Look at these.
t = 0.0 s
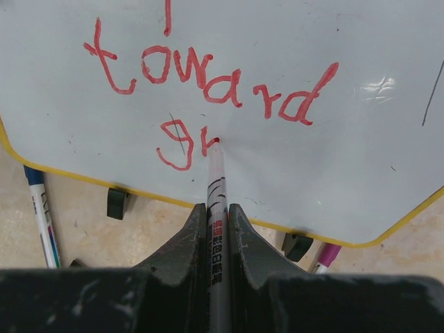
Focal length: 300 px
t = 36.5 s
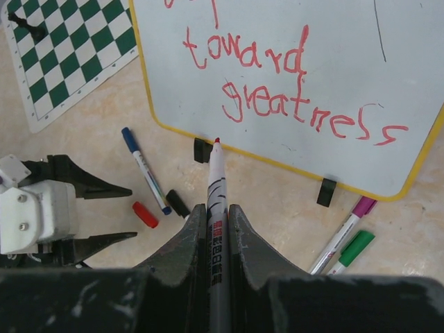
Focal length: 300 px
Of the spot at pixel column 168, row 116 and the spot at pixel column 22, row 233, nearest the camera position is the spot at pixel column 22, row 233.
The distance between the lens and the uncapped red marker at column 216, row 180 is 15.5 cm.
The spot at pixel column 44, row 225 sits 20.9 cm from the camera.
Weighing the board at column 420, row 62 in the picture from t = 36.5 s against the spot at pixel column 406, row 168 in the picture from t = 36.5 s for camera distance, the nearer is the board at column 420, row 62 in the picture from t = 36.5 s.
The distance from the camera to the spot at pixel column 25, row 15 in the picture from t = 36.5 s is 57.9 cm.
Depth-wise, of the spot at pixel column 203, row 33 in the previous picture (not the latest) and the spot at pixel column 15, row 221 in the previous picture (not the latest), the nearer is the spot at pixel column 203, row 33 in the previous picture (not the latest).
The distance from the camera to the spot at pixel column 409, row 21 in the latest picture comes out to 19.3 cm.
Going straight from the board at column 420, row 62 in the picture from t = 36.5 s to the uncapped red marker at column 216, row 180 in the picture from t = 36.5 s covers 16.7 cm.
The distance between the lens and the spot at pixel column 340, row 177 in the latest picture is 28.9 cm.
